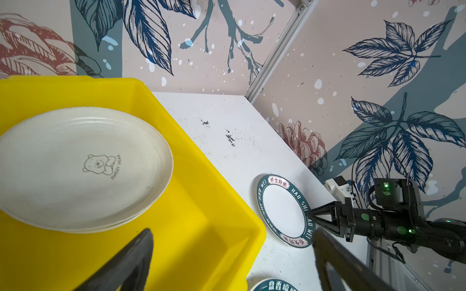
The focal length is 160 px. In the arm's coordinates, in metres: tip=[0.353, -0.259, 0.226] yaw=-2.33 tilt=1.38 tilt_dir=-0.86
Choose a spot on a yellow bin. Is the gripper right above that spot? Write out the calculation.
Yellow bin: pixel (207, 229)
Going straight down, the gripper lands: below the image
Error right in the image ≈ 0.059 m
Error up in the image ≈ 0.099 m
Image right, in the arm's axes = (cos(yaw), sin(yaw)) = (cos(-2.33), sin(-2.33)) = (-0.688, -0.725)
Image up, in the arm's axes = (-sin(yaw), cos(yaw)) = (0.725, -0.688)
Move = error right · image right + error up · image up = 0.059 · (-0.688, -0.725) + 0.099 · (0.725, -0.688) = (0.031, -0.111) m
Goal = tip + move = (0.353, -0.259) + (0.031, -0.111) = (0.384, -0.370) m
Distance to move = √(0.031² + (-0.111)²) = 0.115 m
Lined up (within 0.02 m)? 0.115 ≥ 0.02, so no
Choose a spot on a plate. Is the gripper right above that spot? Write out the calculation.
Plate: pixel (284, 206)
Going straight down, the gripper lands: below the image
Error right in the image ≈ 0.271 m
Error up in the image ≈ 0.201 m
Image right, in the arm's axes = (cos(yaw), sin(yaw)) = (cos(-2.33), sin(-2.33)) = (-0.688, -0.725)
Image up, in the arm's axes = (-sin(yaw), cos(yaw)) = (0.725, -0.688)
Move = error right · image right + error up · image up = 0.271 · (-0.688, -0.725) + 0.201 · (0.725, -0.688) = (-0.041, -0.335) m
Goal = tip + move = (0.353, -0.259) + (-0.041, -0.335) = (0.312, -0.594) m
Distance to move = √((-0.041)² + (-0.335)²) = 0.337 m
Lined up (within 0.02 m)? 0.337 ≥ 0.02, so no
